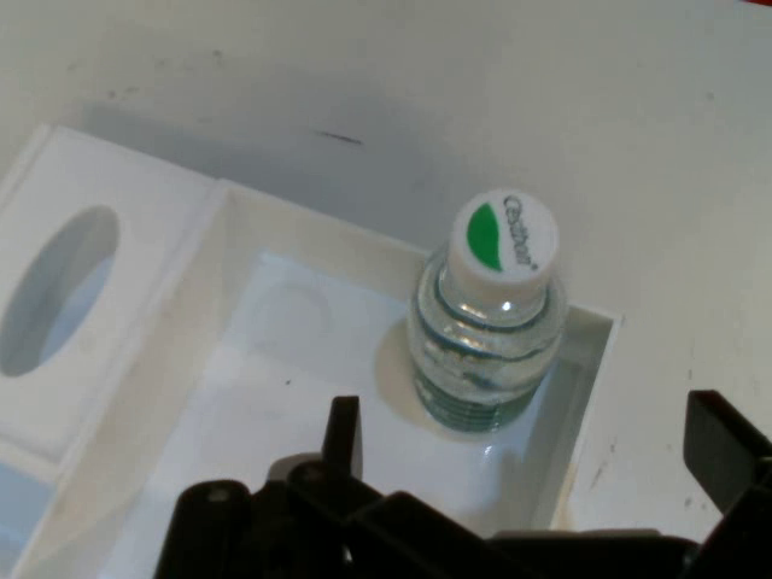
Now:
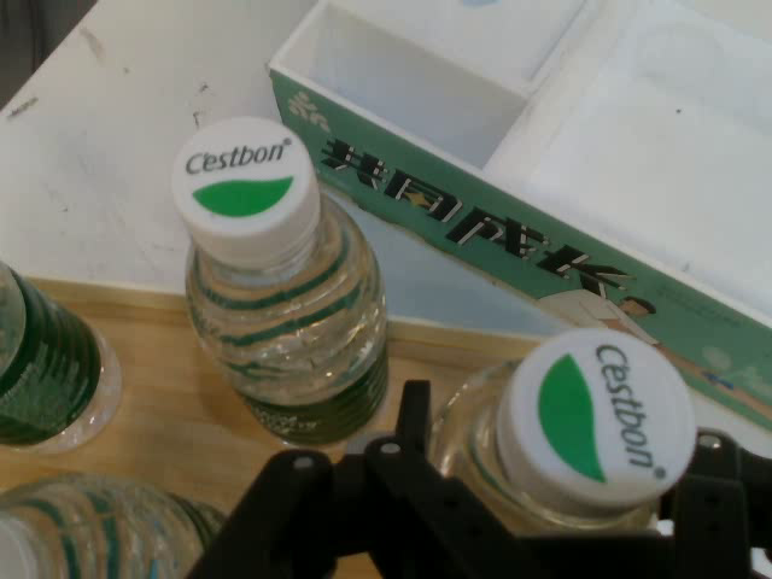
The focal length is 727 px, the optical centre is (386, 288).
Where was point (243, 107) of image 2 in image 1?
out of view
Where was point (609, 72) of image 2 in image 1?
[226, 347]
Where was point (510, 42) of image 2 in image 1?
[47, 417]
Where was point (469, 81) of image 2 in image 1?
[12, 465]
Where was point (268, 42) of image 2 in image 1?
out of view
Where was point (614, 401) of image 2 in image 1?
moved
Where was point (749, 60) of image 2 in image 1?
[354, 311]
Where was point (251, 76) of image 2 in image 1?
out of view
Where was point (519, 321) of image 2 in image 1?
out of view
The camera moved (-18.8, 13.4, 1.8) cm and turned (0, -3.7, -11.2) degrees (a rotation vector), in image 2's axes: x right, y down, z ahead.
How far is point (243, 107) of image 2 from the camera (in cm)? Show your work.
Match in image 1: out of view, so can't triangulate
Depth by eye ≈ 40.1 cm
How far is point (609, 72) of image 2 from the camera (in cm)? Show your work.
Match in image 1: (226, 347)
Lens distortion: small
Without the rotation = (226, 347) rotated by (0, 3.7, 11.2) degrees = (266, 319)
Shift in x = 266 − 609 = -343 px
Pixels from centre = 266 − 386 = -120 px
Depth = (focal length × move right − pixels from centre × move ahead) / shift = (727 × (-18.8) − (-120) × 1.8) / (-343) = (-13667.6 − (-216)) / (-343) = -13451.6 / (-343) = 39.2 cm
